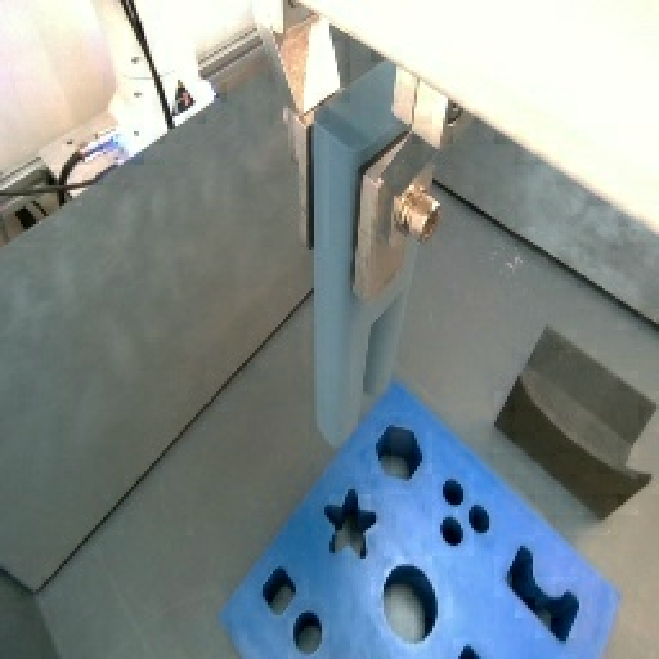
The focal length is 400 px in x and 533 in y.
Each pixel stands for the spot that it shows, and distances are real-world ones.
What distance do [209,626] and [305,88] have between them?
359 millimetres

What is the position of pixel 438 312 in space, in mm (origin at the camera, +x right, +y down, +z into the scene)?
(151, -19, 520)

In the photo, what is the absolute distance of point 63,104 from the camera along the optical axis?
0.666 metres

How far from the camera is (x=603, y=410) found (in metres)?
0.435

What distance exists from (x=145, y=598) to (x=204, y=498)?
83 millimetres

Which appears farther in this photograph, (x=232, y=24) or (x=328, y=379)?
(x=232, y=24)

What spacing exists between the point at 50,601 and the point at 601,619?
47.3 centimetres

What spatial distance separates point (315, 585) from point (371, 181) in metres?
0.283

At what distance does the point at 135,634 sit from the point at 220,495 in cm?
11.4

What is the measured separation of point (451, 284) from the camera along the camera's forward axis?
0.542 m

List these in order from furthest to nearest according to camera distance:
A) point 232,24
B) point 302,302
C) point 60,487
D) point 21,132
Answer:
point 232,24 > point 21,132 > point 302,302 > point 60,487

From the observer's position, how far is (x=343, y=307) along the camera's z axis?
166 mm

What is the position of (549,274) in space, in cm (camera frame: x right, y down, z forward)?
(31.2, -6.0, 54.8)

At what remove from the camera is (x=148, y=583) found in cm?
37.5

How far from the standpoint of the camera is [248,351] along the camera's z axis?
48.3 centimetres

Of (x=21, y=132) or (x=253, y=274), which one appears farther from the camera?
(x=21, y=132)

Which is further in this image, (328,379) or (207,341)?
(207,341)

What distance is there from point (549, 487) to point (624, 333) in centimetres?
20.7

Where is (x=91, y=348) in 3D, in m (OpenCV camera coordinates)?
(-0.225, 0.012, 0.391)

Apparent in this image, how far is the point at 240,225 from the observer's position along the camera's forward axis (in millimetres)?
475

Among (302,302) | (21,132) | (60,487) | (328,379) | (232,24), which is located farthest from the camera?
(232,24)

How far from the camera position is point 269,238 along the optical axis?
1.625 ft

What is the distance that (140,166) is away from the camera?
0.415 metres
